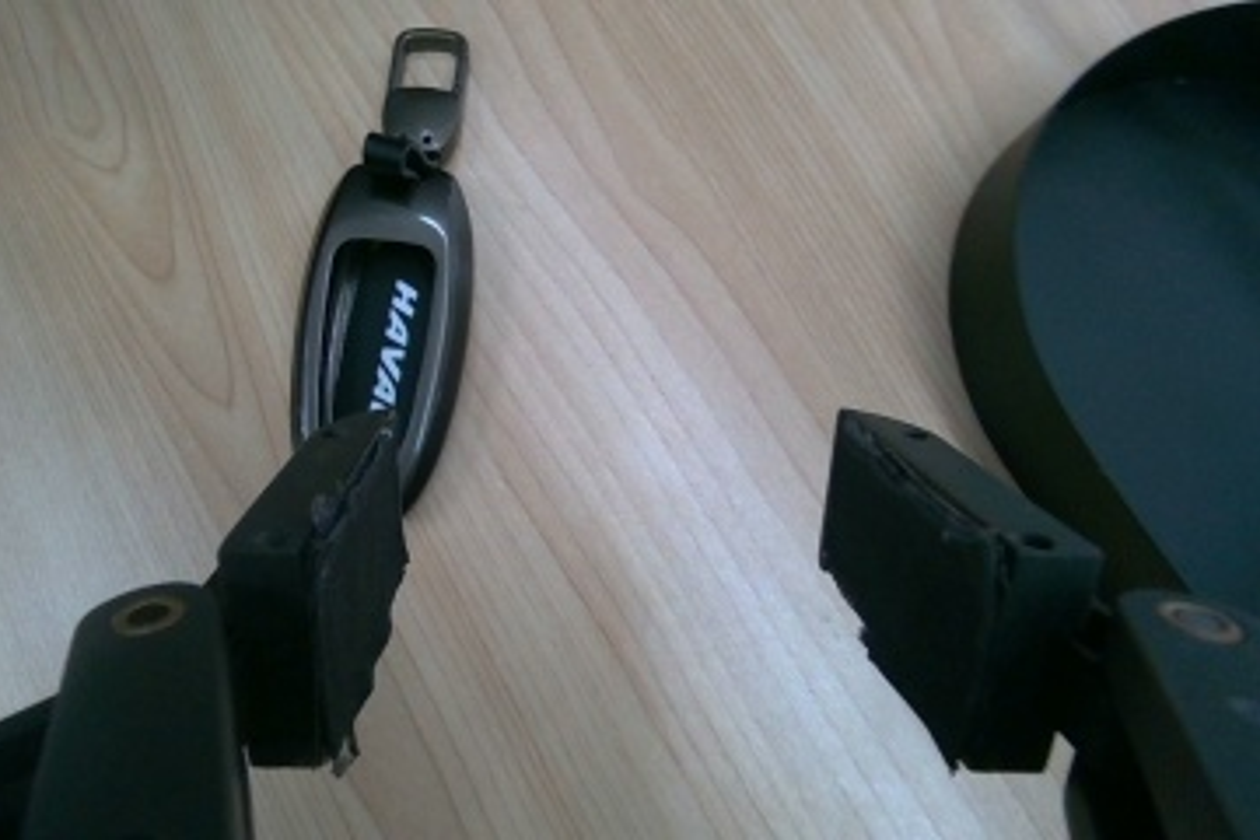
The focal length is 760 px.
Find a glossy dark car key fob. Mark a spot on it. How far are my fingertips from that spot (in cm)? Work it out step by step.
Where the fingertips would meet: at (608, 463), depth ≈ 11.2 cm
Glossy dark car key fob: at (386, 299), depth ≈ 18.6 cm
Forward = object depth - fingertip depth = 18.6 - 11.2 = 7.4 cm
Right of the fingertips ≈ -4.8 cm
Down from the fingertips ≈ -3.6 cm
Distance = sqrt(forward^2 + right^2 + down^2) = sqrt(7.4^2 + (-4.8)^2 + (-3.6)^2) = 9.5 cm
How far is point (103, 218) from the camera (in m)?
0.205
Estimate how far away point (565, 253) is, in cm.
20.4
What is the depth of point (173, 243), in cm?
20.4
